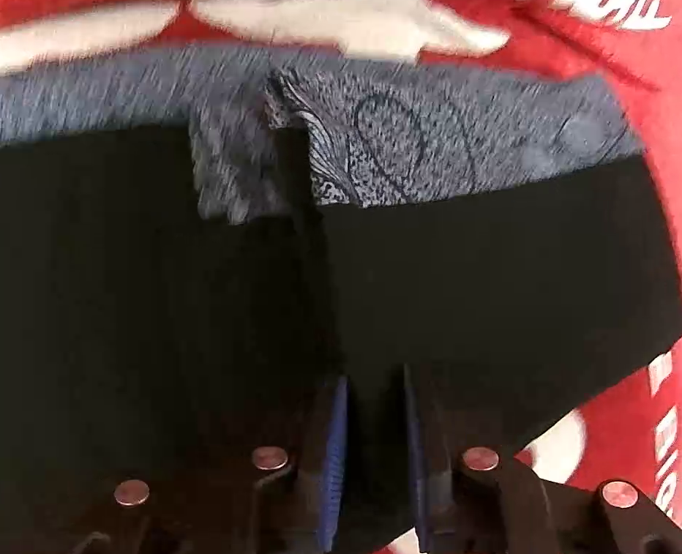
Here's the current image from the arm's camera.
Prompt: Quick sanity check: the blue-grey patterned waistband at pixel <432, 135> more than 40 cm out from the camera?
A: Yes
B: No
Response: B: No

Prompt: Now find how far the blue-grey patterned waistband at pixel <432, 135> is from the surface at <400, 286>.
A: 13.6 cm
B: 6.5 cm
C: 9.4 cm
Response: B: 6.5 cm

Prompt: How far does the surface at <464, 249> sit from the surface at <152, 501>?
A: 21.2 cm
B: 32.4 cm
C: 9.1 cm
D: 13.9 cm
Response: D: 13.9 cm

Prompt: Can you see whether the surface at <152, 501> or the surface at <409, 172> is farther from the camera?
A: the surface at <409, 172>
B: the surface at <152, 501>
Response: A: the surface at <409, 172>

Prompt: How far from the camera would you say the surface at <400, 286> is?
A: 4.5 cm
B: 8.3 cm
C: 15.4 cm
D: 28.3 cm
Response: C: 15.4 cm

Prompt: What's farther from the viewpoint: the surface at <464, 249> or the surface at <456, 493>?
A: the surface at <464, 249>
B: the surface at <456, 493>
Response: A: the surface at <464, 249>

Prompt: hey which is further back, the surface at <22, 183> or the surface at <287, 16>
A: the surface at <22, 183>
B: the surface at <287, 16>
Response: B: the surface at <287, 16>

